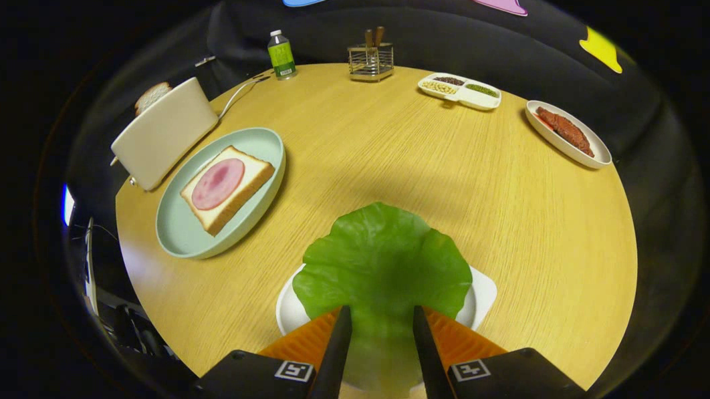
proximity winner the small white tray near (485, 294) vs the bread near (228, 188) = small white tray
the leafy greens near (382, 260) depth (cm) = 15.8
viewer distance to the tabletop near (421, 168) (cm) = 23.6
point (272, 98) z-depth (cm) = 44.7
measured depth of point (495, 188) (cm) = 20.5
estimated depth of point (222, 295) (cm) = 17.4
